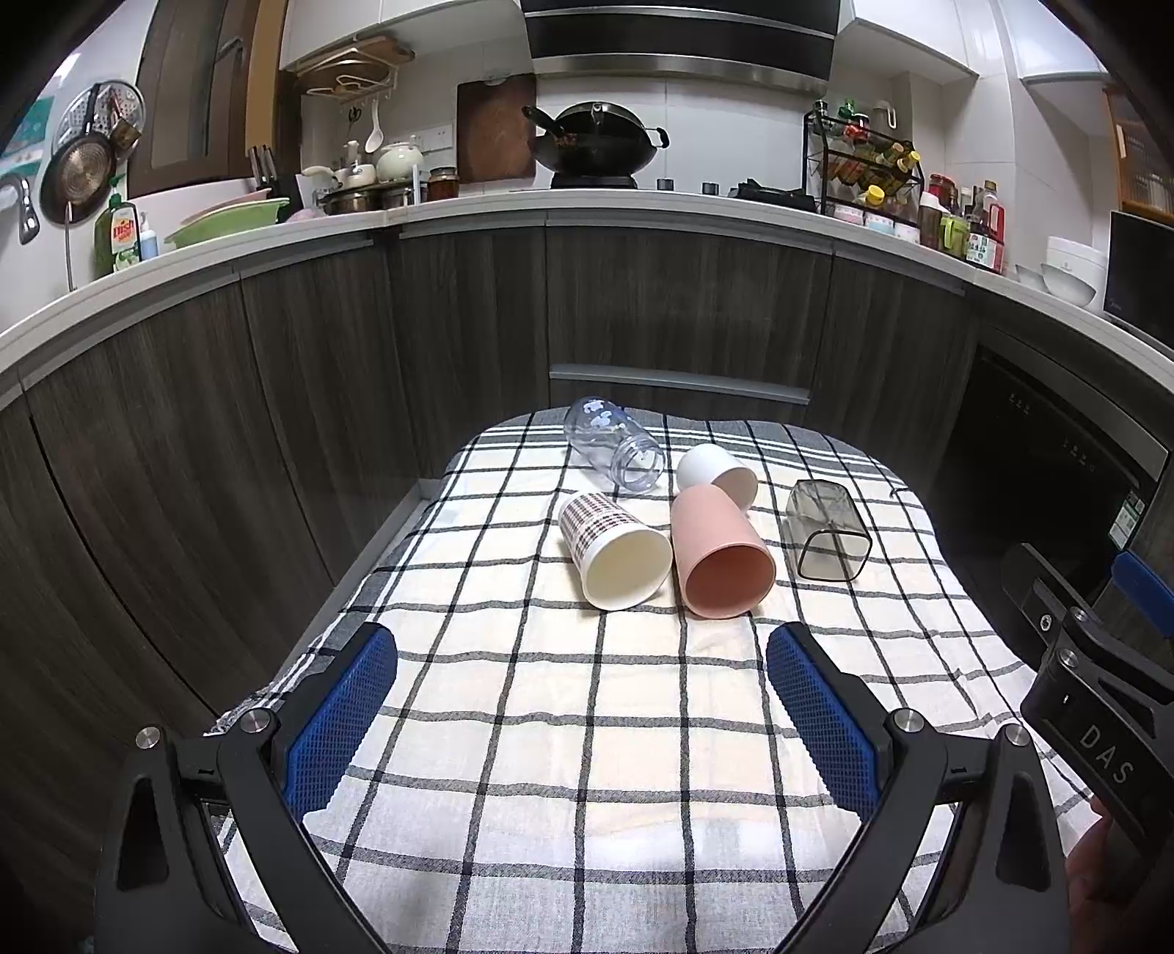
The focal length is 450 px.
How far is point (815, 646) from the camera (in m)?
0.093
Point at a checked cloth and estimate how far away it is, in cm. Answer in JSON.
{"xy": [588, 734], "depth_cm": 25.9}
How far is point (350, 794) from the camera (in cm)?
20.6
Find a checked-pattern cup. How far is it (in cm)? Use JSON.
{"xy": [613, 551], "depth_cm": 32.4}
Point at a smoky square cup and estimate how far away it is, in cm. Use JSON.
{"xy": [826, 529], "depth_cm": 34.4}
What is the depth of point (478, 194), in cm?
121.3
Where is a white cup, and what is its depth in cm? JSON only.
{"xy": [716, 470], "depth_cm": 41.0}
